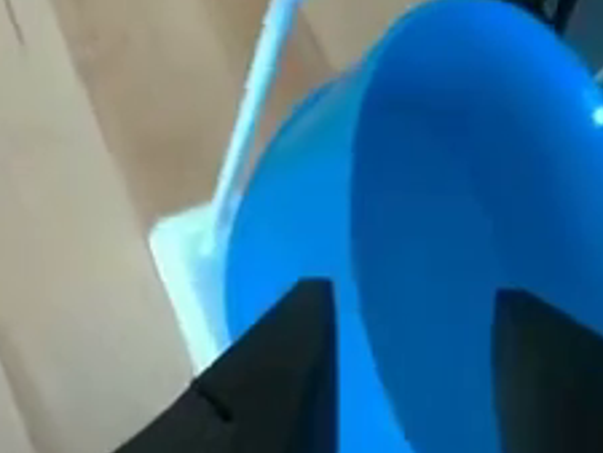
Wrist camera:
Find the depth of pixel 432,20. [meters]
0.193 m.

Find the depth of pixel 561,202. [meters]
0.225 m.

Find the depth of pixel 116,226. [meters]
0.248 m.

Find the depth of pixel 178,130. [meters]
0.260 m.

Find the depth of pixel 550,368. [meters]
0.083 m.

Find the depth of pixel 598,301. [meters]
0.225 m.

